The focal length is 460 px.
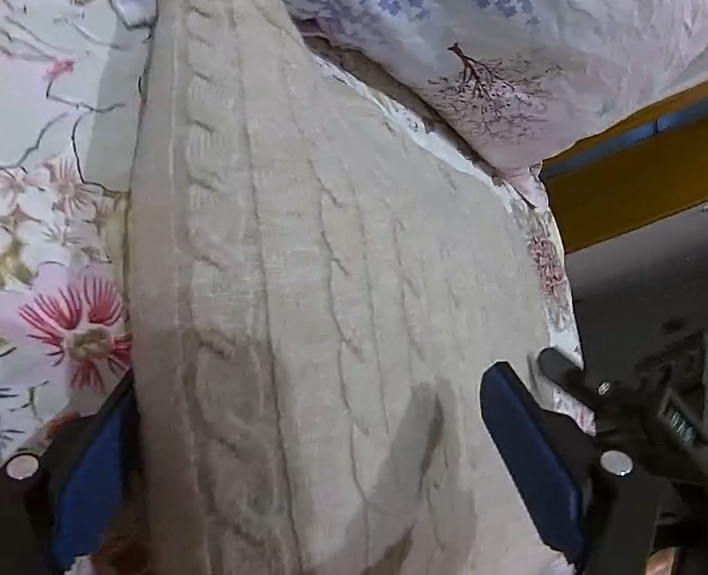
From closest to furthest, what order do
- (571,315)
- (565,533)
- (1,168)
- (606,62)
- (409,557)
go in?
1. (565,533)
2. (1,168)
3. (409,557)
4. (606,62)
5. (571,315)

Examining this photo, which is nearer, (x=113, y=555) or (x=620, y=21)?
(x=113, y=555)

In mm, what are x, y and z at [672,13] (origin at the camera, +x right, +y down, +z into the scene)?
(249, -200, 239)

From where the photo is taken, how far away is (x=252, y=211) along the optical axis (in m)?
0.105

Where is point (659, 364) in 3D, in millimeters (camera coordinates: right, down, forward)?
(224, 60, 280)

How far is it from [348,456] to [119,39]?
0.490 ft

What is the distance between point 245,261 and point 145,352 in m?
0.031

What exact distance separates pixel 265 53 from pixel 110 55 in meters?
0.054

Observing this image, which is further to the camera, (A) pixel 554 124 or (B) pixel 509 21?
(A) pixel 554 124

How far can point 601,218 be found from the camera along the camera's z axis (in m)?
1.545

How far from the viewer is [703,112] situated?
123.1 cm

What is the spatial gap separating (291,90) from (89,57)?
0.068 metres

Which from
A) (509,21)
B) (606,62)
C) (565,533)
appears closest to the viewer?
(565,533)

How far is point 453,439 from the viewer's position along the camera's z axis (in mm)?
141

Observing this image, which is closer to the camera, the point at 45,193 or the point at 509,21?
the point at 45,193

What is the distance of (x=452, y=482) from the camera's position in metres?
0.135

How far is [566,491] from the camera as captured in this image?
0.074m

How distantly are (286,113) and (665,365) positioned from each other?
0.303 metres

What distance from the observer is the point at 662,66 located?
0.978ft

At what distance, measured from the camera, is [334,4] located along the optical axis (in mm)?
204

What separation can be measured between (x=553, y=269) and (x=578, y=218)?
125.0 centimetres

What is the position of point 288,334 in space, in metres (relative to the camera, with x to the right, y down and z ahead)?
(-0.014, 0.010, 0.101)

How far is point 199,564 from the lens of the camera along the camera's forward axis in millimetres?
79
